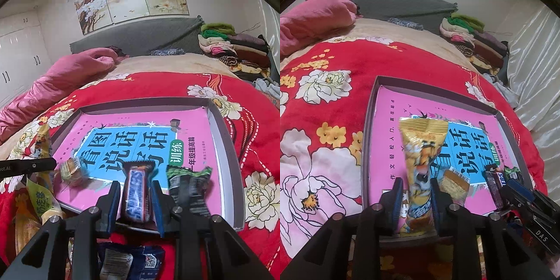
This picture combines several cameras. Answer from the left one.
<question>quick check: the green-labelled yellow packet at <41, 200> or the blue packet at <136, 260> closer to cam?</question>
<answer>The blue packet is nearer.</answer>
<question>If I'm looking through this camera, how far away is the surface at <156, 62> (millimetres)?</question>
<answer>Around 883 millimetres.</answer>
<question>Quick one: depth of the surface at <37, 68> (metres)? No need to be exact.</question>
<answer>Roughly 1.73 metres.</answer>
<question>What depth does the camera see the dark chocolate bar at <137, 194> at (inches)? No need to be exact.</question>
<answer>I'd say 5 inches.</answer>
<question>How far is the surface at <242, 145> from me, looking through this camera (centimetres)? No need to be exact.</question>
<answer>I'd say 15 centimetres.</answer>
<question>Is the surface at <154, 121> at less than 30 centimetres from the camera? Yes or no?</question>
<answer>yes</answer>
